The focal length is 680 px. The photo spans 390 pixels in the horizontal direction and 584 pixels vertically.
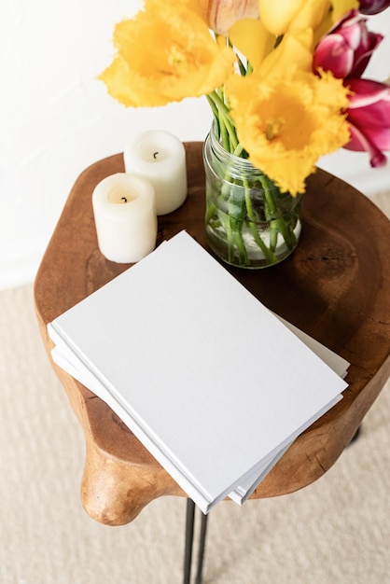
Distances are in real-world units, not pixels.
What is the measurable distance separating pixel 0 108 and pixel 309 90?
2.57 ft

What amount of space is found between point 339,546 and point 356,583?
0.22 ft

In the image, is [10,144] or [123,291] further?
[10,144]

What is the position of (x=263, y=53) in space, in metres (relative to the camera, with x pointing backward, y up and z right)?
(-0.58, 0.20, 0.06)

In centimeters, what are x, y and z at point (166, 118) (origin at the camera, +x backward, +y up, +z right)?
(-129, 33, -5)

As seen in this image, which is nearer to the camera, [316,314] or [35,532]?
[316,314]

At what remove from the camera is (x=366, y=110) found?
0.56m

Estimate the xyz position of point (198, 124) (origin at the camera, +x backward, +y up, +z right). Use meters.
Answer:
(-1.32, 0.33, 0.01)

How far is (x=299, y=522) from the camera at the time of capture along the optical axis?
124cm

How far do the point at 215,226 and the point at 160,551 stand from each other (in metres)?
0.66

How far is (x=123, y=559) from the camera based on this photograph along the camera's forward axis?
3.92ft

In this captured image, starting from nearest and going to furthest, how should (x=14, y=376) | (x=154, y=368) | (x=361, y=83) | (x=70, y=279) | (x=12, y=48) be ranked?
(x=361, y=83), (x=154, y=368), (x=70, y=279), (x=12, y=48), (x=14, y=376)

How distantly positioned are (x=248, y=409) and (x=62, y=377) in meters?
0.25

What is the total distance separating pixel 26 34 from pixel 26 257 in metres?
0.52

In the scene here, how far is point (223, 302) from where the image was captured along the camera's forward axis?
0.75 m

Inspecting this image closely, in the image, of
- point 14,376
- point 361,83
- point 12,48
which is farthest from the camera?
point 14,376

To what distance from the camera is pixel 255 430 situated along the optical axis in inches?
25.9

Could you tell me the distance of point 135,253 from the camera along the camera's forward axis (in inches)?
33.0

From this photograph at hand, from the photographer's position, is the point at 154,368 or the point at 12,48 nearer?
the point at 154,368

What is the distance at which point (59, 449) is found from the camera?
130cm

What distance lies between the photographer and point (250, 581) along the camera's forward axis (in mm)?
1181

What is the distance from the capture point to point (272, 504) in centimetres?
125

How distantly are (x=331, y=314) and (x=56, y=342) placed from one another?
32 cm
